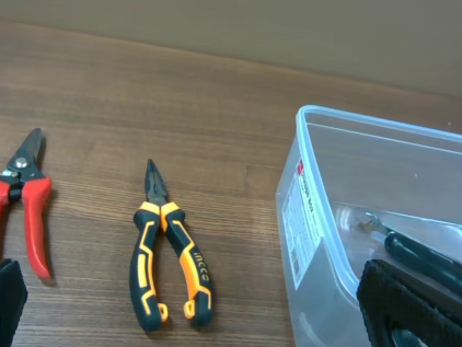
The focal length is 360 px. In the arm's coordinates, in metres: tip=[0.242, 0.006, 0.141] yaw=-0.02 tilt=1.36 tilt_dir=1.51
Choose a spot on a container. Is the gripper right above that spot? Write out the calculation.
Container: at (450, 186)
Where the gripper would land: below the picture
Offset right in the picture ~ 0.269 m
Offset up in the picture ~ 0.191 m
Picture right, in the arm's axes = (cos(yaw), sin(yaw)) = (cos(-0.02), sin(-0.02)) = (1.000, -0.020)
Picture up, in the arm's axes = (-sin(yaw), cos(yaw)) = (0.020, 1.000)
Move = offset right * picture right + offset up * picture up = 0.269 * (1.000, -0.020) + 0.191 * (0.020, 1.000) = (0.273, 0.186) m
Goal = tip + move = (0.242, 0.006) + (0.273, 0.186) = (0.515, 0.192) m
Length of the move = sqrt(0.273**2 + 0.186**2) = 0.330 m
Lined up (within 0.02 m)? 0.330 >= 0.02, so no
